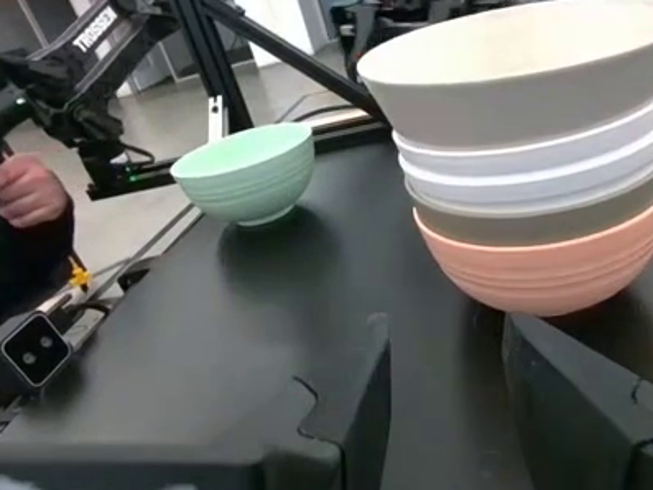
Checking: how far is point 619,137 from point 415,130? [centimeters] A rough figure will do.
Approximately 9 cm.

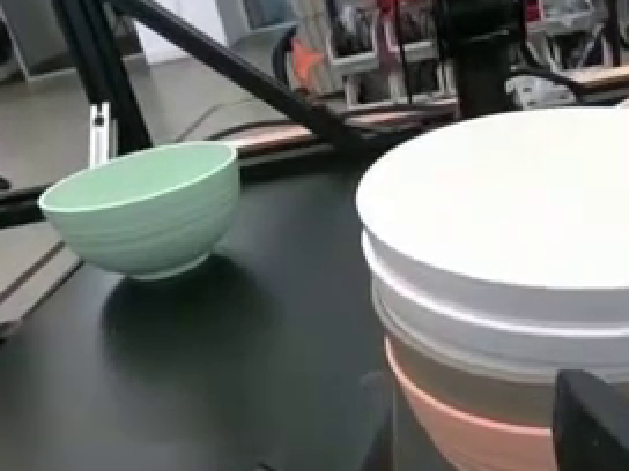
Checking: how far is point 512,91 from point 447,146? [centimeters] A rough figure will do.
Approximately 47 cm.

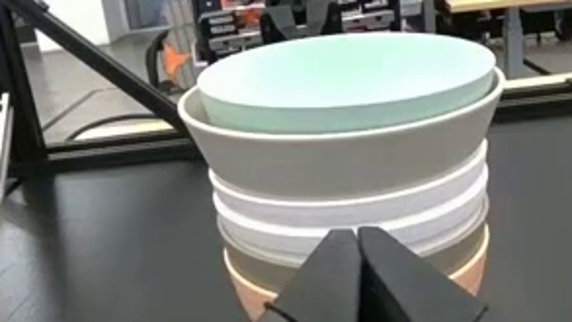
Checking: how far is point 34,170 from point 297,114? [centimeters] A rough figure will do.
Approximately 60 cm.

